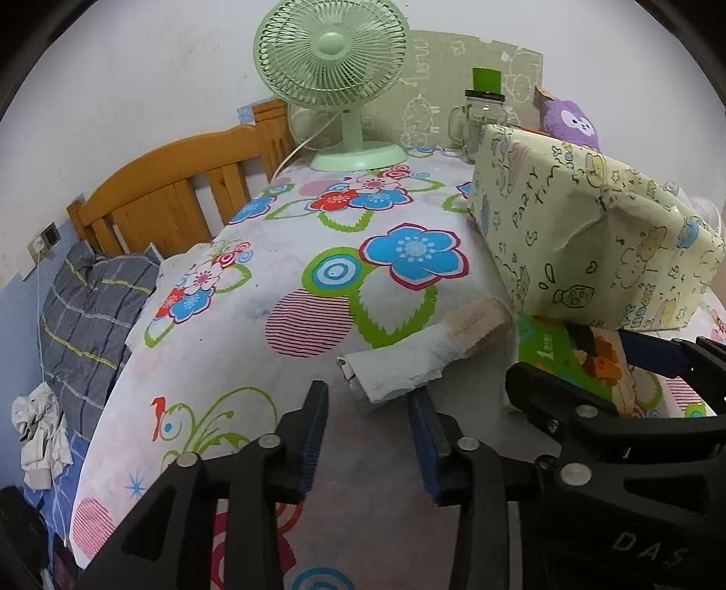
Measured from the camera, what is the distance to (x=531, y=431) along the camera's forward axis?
110 millimetres

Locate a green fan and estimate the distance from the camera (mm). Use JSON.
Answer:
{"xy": [336, 81], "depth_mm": 274}

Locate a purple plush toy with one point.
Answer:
[571,120]

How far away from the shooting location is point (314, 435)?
0.09 m

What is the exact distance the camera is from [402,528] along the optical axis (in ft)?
0.29

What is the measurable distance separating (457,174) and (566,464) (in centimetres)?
42.3

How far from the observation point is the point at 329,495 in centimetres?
10.1

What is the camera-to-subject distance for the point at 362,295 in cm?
18.8

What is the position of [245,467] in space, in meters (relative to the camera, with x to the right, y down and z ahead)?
(-0.033, 0.041, 0.064)

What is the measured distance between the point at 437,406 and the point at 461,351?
2.9 cm

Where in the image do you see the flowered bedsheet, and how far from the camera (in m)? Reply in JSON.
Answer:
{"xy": [282, 253], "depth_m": 0.234}

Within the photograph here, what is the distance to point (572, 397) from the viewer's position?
0.07 m

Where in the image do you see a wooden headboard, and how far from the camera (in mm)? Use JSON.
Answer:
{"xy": [172, 191], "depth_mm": 566}

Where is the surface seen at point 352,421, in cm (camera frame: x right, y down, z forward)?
(-0.6, 4.9, 12.6)

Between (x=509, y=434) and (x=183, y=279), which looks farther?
(x=183, y=279)

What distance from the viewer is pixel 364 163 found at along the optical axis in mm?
402

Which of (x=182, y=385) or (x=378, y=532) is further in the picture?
(x=182, y=385)

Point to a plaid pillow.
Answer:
(91, 309)

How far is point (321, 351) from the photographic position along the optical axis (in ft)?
0.52

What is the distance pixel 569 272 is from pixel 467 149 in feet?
1.38

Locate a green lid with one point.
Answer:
(487, 80)

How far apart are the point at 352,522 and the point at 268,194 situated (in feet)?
1.33
